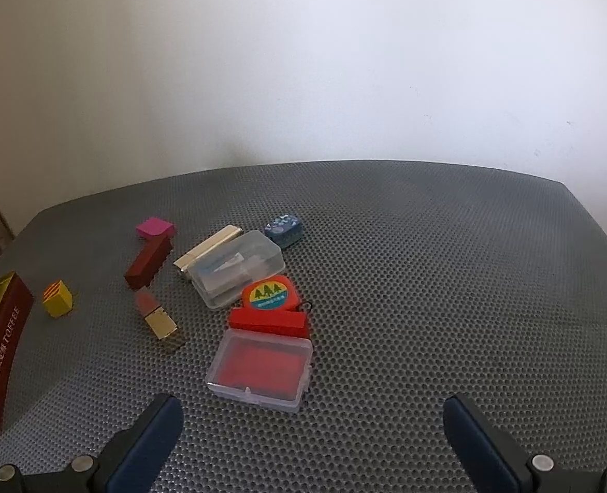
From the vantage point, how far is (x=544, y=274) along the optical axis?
0.273 metres

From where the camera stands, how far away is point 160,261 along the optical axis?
34.3 cm

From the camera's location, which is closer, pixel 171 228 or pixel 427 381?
pixel 427 381

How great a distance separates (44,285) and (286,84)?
0.469 m

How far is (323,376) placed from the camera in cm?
21.4

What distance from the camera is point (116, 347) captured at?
254 mm

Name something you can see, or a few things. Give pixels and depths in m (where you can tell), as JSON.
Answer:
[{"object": "red insert", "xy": [261, 368]}, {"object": "red block", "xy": [269, 325]}, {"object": "yellow striped cube", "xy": [57, 298], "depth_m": 0.295}]

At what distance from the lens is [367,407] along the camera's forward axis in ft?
0.632

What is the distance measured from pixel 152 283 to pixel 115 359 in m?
0.100

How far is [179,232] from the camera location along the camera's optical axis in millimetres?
391

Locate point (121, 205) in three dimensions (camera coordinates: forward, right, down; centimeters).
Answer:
(50.5, -32.4, -8.5)

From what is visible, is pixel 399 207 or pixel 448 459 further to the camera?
pixel 399 207

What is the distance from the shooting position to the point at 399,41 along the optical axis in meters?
0.372

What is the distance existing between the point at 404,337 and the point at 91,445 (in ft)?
0.895

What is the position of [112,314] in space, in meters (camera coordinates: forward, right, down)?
(0.289, -0.204, 0.064)

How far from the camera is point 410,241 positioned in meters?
0.323

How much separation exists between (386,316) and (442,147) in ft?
1.104

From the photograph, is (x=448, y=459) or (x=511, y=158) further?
(x=511, y=158)
